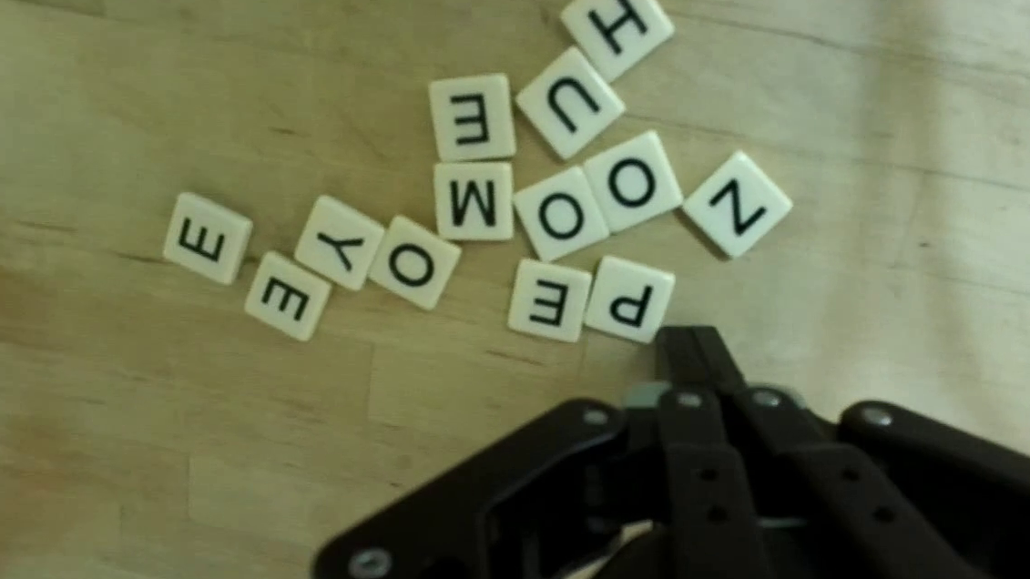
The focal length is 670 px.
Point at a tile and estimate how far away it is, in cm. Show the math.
Location: (569, 102)
Edges: (542, 71), (596, 135)
Apparent size = sqrt((596 - 542)**2 + (135 - 71)**2) = 84 px
Real size ~ 1.9 cm
Depth = focal length * real size / apparent size = 670 * 1.9 / 84 = 15.2 cm
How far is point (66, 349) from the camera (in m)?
0.19
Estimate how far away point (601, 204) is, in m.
0.16
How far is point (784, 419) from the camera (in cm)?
12.1
